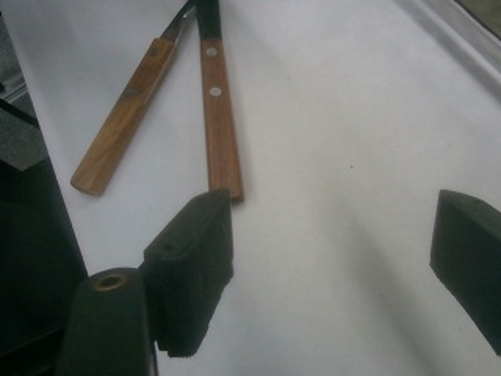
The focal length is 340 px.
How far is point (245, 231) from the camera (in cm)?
16.7
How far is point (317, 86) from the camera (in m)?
0.186
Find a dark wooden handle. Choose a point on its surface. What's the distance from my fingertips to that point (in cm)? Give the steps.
Where the fingertips would meet: at (328, 207), depth ~ 11.2 cm
Dark wooden handle: at (97, 166), depth ~ 18.1 cm
Forward = object depth - fingertip depth = 18.1 - 11.2 = 6.9 cm
Right of the fingertips ~ -11.8 cm
Down from the fingertips ~ -1.8 cm
Distance = sqrt(forward**2 + right**2 + down**2) = sqrt(6.9**2 + (-11.8)**2 + (-1.8)**2) = 13.8 cm
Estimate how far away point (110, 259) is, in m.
0.173
